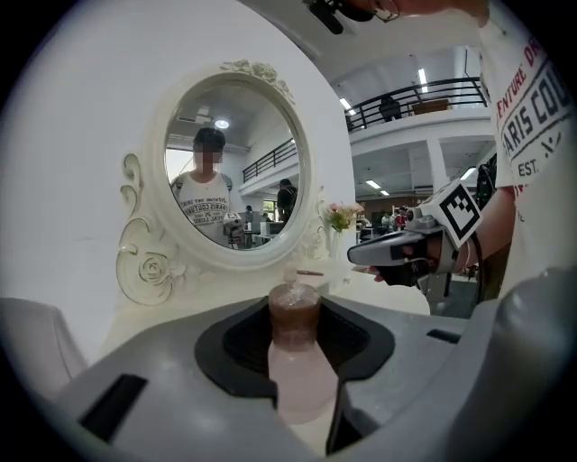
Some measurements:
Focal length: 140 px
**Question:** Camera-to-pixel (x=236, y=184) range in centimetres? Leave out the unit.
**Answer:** 36.4

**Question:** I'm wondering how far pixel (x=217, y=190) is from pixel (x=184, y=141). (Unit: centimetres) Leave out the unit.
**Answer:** 15.4

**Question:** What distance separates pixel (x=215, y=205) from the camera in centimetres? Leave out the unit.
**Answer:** 32.2

